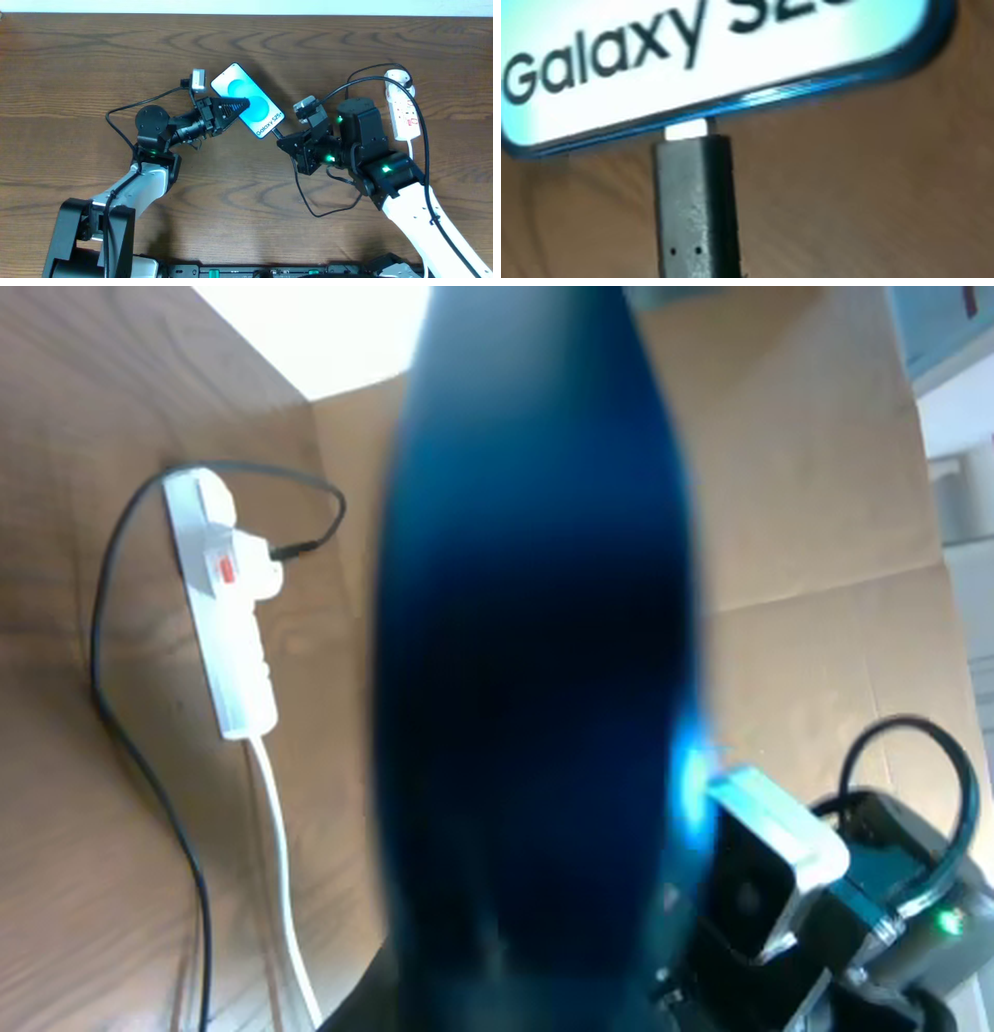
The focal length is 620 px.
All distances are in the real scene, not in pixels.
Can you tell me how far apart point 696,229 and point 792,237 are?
233 millimetres

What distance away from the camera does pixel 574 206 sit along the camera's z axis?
373 millimetres

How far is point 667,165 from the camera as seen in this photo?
0.292ft

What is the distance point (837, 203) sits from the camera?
12.24 inches

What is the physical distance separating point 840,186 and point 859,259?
3.7 cm

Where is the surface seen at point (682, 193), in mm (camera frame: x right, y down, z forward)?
(-9, 8, 88)

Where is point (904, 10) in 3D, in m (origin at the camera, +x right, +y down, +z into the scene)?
(0.018, -0.015, 0.075)

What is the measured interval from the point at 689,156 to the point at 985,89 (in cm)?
24.6

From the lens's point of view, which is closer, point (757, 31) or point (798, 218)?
point (757, 31)

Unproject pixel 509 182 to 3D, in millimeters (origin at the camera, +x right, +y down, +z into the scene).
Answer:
(-160, 29, 400)

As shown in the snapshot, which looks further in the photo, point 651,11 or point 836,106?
point 836,106

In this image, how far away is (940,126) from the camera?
0.303 meters

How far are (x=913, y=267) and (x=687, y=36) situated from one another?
23.1cm

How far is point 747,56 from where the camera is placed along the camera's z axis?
0.081 m

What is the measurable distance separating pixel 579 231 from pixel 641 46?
29.9 cm

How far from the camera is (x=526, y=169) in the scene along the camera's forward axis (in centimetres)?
39.8

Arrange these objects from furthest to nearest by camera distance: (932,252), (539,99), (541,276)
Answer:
(541,276)
(932,252)
(539,99)

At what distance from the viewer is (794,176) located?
324mm

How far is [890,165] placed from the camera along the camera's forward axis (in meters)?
0.307

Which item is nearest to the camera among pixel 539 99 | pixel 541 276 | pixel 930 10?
pixel 930 10

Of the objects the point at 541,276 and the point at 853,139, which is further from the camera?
the point at 541,276

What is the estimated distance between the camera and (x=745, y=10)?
8.2 cm

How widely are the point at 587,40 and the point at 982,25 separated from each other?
0.261 meters
